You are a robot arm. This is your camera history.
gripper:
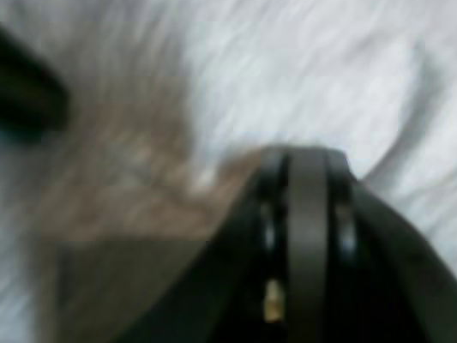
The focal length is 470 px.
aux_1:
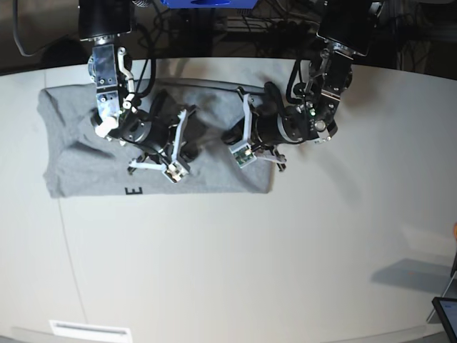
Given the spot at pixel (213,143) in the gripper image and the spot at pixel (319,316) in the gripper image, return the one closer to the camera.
The spot at pixel (319,316) in the gripper image.
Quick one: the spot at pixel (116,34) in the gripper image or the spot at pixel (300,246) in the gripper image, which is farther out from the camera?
The spot at pixel (116,34) in the gripper image.
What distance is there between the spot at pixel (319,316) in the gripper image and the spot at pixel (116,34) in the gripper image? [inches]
3.8 in.
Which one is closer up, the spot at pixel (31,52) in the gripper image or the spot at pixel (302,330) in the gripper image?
The spot at pixel (302,330) in the gripper image.
